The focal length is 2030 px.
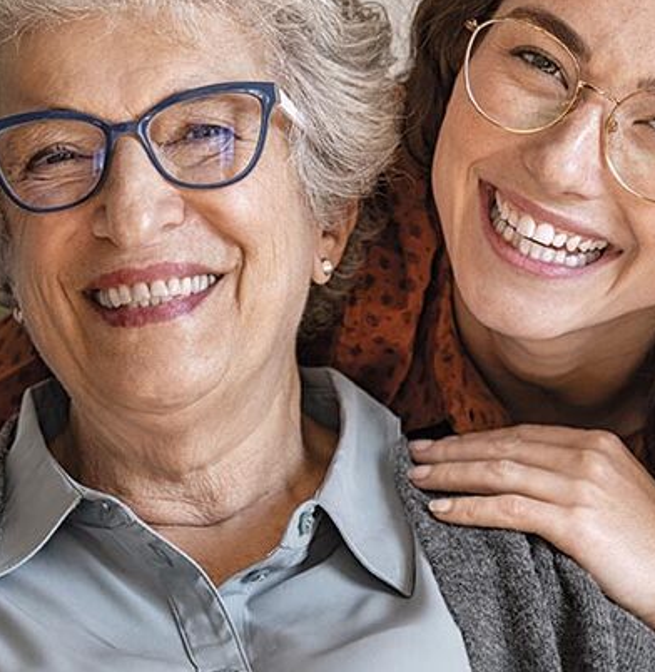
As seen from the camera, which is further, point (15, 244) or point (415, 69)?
point (415, 69)

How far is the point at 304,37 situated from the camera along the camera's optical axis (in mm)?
1683

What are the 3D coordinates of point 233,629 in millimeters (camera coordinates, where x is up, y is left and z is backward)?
(-227, 73, -1568)

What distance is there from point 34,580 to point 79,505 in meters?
0.07

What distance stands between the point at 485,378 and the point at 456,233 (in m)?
0.18

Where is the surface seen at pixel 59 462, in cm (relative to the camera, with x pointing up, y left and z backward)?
(-11, 23, -176)

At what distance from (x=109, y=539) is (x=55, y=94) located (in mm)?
355

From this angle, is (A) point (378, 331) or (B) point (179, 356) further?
(A) point (378, 331)

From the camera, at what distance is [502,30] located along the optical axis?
1843 millimetres

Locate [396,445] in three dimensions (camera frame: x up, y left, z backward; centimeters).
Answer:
(-9, -6, -176)

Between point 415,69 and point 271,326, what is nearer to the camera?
point 271,326

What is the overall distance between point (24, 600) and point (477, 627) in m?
0.36

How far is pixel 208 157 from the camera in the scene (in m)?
1.60

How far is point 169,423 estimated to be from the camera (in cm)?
162

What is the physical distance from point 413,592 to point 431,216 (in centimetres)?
46

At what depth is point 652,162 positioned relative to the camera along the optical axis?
70.0 inches

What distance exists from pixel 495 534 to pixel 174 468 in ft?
0.88

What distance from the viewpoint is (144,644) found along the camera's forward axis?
157 cm

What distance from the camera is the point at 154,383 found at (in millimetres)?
1577

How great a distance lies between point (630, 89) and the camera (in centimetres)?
176

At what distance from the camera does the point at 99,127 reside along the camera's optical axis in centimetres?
158
